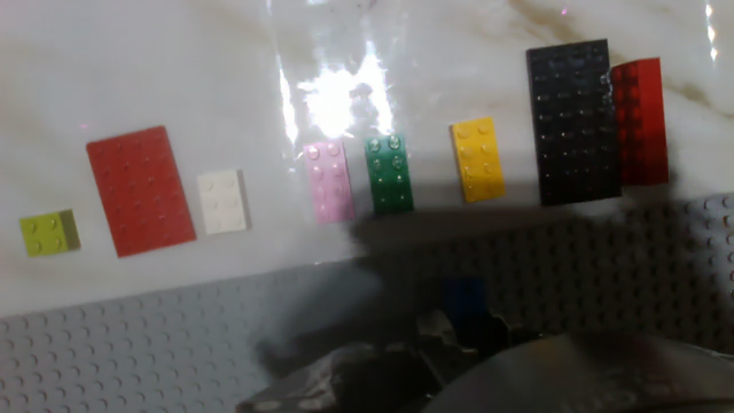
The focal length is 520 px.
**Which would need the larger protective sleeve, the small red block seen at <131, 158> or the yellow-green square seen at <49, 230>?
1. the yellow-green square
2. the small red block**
2

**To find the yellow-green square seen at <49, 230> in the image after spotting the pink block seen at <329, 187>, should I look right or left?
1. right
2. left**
2

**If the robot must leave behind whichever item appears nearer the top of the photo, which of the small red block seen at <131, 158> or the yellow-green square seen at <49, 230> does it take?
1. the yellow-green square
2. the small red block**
1

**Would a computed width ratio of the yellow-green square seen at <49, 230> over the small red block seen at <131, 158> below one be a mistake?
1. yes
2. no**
2

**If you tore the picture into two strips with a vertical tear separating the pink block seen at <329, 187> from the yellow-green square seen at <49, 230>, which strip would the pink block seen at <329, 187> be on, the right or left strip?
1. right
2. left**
1

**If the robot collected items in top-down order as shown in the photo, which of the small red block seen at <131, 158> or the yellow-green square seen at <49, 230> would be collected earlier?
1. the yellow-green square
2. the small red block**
2

